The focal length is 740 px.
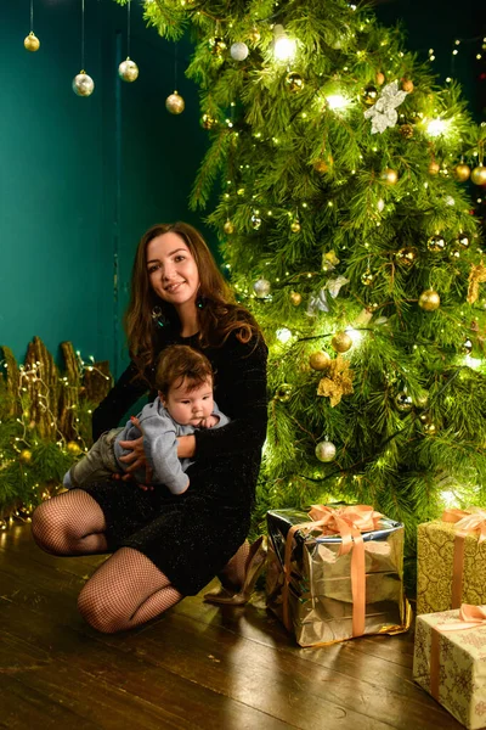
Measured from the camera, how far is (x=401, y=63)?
262 centimetres

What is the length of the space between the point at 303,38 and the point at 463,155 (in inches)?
30.0

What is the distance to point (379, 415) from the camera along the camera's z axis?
2.62 meters

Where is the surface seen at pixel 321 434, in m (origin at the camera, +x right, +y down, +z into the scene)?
(0.29, 0.26, 2.73)

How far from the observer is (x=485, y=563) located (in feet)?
6.66

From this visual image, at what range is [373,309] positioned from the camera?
8.45ft

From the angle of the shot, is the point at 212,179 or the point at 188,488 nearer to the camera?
the point at 188,488

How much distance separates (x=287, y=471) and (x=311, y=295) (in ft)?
2.13

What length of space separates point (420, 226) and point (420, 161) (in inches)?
8.8

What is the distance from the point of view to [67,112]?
3.47 m

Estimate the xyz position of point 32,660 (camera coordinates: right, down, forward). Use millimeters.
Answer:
(-557, 779, 1958)

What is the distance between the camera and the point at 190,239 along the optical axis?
2.36 m

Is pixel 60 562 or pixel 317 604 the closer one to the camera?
pixel 317 604

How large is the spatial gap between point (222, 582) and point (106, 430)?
64 centimetres

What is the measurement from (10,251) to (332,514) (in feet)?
6.45

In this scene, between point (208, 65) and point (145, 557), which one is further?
point (208, 65)

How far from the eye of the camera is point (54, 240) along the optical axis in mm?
3469

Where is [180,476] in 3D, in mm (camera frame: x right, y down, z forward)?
(-180, 319, 2125)

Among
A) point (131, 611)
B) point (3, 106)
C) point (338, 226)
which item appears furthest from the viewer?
point (3, 106)

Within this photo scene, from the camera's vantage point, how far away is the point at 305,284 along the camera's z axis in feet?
8.63

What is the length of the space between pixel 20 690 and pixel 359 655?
0.89m

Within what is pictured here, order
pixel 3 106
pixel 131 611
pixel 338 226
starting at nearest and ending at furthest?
pixel 131 611
pixel 338 226
pixel 3 106

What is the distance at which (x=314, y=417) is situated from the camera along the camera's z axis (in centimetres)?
264
